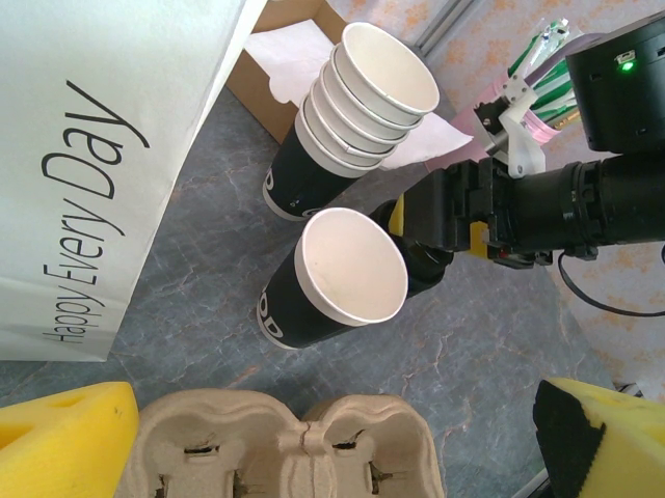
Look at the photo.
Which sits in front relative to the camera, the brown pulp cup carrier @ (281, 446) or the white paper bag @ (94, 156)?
white paper bag
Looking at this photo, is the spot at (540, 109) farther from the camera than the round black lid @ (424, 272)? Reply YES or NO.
YES.
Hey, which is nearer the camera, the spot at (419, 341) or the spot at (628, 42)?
spot at (628, 42)
